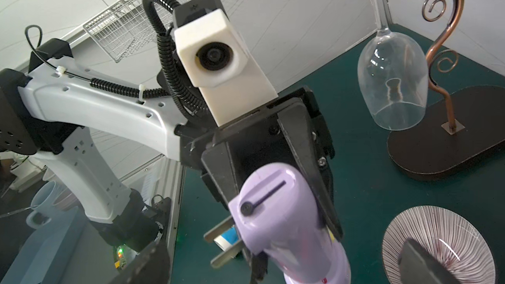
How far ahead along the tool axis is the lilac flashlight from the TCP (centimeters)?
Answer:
2.9 centimetres.
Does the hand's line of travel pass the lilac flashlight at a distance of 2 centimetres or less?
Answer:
Yep.
